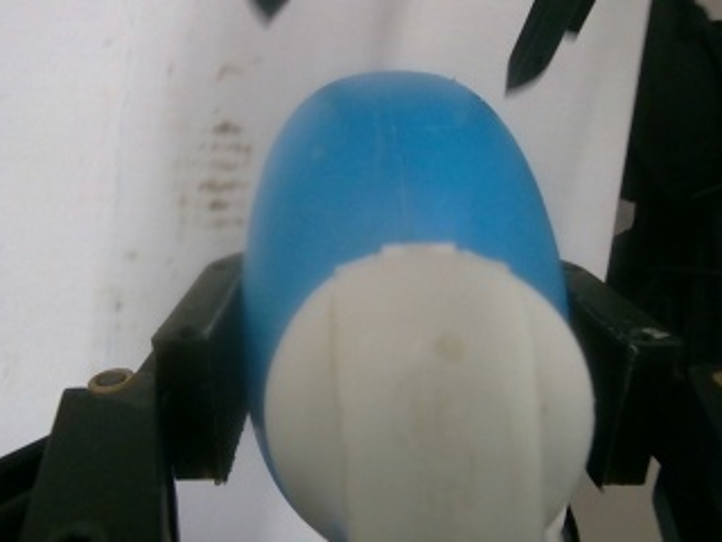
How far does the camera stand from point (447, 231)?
0.212 ft

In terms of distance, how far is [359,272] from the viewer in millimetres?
61

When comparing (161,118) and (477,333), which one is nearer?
(477,333)

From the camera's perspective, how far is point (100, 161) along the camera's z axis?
0.285 m

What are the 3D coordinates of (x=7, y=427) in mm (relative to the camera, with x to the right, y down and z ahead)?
(-220, 98, 294)

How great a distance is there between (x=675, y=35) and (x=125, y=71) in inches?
16.60

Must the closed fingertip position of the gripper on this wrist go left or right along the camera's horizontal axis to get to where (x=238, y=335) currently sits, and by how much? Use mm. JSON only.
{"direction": "left", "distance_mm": 26}

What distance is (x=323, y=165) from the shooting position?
0.075 m

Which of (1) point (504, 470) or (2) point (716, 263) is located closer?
(1) point (504, 470)

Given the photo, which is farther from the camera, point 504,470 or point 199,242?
point 199,242

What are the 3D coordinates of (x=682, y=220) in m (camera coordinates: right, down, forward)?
(0.280, -0.044, 0.435)

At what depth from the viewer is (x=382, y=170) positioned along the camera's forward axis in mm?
71

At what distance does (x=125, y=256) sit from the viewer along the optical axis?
29.0 cm

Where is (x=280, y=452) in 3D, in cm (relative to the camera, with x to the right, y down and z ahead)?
(-0.9, 2.1, 5.7)

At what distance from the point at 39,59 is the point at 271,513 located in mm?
308

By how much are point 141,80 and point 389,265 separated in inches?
11.11

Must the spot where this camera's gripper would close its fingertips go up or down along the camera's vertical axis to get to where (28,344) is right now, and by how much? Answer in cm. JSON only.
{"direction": "down", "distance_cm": 3.7}

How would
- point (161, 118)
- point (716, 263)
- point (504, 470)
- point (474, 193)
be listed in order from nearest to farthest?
1. point (504, 470)
2. point (474, 193)
3. point (161, 118)
4. point (716, 263)

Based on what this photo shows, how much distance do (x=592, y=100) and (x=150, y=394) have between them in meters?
0.307

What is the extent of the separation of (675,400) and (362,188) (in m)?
0.053

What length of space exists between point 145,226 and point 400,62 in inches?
7.10

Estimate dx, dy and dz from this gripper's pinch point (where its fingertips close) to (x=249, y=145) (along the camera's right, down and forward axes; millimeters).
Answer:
(-72, -82, 174)

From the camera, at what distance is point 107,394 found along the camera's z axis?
66mm

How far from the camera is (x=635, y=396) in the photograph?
71 millimetres

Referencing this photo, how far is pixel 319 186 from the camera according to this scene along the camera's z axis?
0.073 metres

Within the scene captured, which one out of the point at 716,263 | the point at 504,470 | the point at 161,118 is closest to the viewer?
the point at 504,470

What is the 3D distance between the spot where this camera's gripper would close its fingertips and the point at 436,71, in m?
0.220
